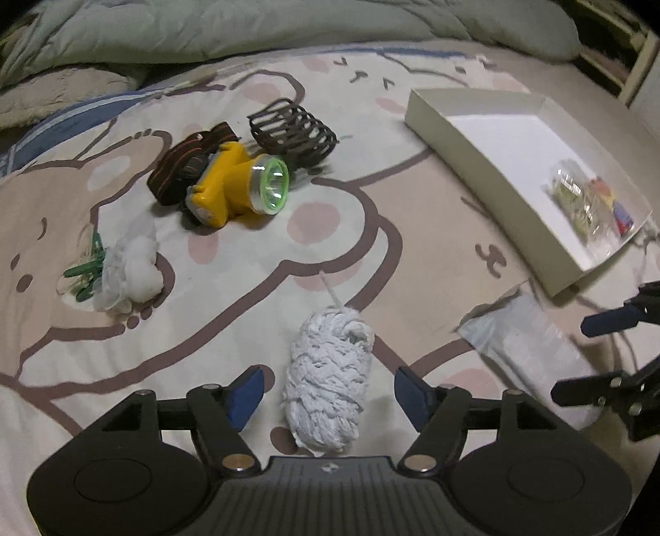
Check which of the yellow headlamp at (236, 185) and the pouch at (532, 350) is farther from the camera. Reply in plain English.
Measured from the camera, the farther of the yellow headlamp at (236, 185) and the pouch at (532, 350) is the yellow headlamp.

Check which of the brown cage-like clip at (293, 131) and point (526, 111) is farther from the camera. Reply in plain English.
Measured from the camera, the farther of the brown cage-like clip at (293, 131) and point (526, 111) is point (526, 111).

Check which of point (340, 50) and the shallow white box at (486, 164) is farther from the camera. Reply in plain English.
Measured from the camera, the farther of point (340, 50) and the shallow white box at (486, 164) is point (340, 50).

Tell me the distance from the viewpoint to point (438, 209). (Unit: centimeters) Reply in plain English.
Point (438, 209) appears at a camera distance of 26.9 centimeters.

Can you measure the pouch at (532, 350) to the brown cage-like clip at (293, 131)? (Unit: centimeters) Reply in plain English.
The pouch at (532, 350) and the brown cage-like clip at (293, 131) sit about 27.9 centimeters from each other.

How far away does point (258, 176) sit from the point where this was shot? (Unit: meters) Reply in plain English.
The distance from the camera to point (258, 176) is 0.221 meters.

